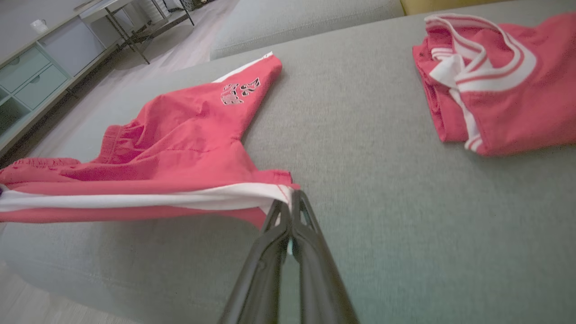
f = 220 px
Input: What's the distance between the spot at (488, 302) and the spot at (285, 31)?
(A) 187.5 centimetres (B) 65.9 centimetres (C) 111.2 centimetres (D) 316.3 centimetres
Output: B
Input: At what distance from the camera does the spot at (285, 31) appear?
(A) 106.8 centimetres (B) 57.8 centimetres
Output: B
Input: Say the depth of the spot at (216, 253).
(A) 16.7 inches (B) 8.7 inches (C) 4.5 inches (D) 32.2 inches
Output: B
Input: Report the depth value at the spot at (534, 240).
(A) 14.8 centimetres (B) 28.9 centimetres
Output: A
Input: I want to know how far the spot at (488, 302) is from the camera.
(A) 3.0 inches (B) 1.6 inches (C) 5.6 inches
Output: C
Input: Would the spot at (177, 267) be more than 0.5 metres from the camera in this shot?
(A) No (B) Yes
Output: A
